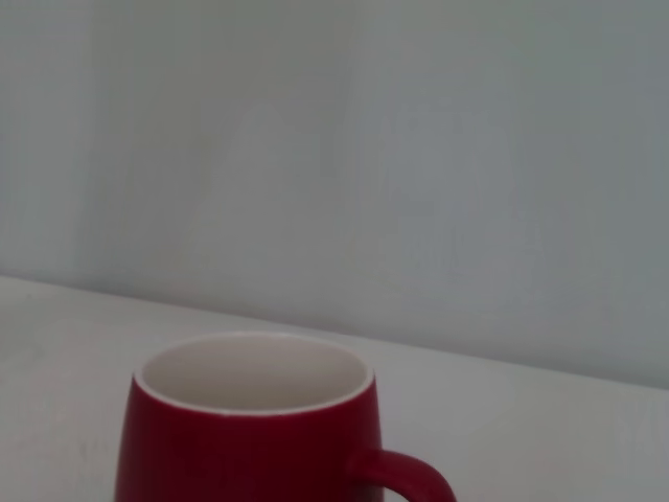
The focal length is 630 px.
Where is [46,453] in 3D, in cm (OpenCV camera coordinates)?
(-17.2, 11.7, 37.2)

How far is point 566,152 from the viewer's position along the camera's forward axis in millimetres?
500

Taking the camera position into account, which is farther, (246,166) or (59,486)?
(246,166)

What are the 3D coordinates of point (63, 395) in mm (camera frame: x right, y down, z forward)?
(-189, 97, 434)

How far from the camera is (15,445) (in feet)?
1.24

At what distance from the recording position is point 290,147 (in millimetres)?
561

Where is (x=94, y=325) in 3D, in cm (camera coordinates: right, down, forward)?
(-21.8, 6.5, 56.3)

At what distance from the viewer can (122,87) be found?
1.935 feet

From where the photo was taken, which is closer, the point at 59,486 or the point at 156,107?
the point at 59,486

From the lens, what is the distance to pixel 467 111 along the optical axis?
51.5 cm

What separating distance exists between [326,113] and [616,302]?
11.28 inches

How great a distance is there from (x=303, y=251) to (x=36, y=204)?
0.28m

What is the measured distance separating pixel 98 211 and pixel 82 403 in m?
0.25

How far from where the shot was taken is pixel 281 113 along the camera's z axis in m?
0.56

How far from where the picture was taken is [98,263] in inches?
25.04

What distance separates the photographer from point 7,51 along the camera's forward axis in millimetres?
614

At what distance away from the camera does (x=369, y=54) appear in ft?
1.73

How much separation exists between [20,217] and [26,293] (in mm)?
78

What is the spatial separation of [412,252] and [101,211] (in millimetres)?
307

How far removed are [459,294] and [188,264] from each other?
0.26 metres
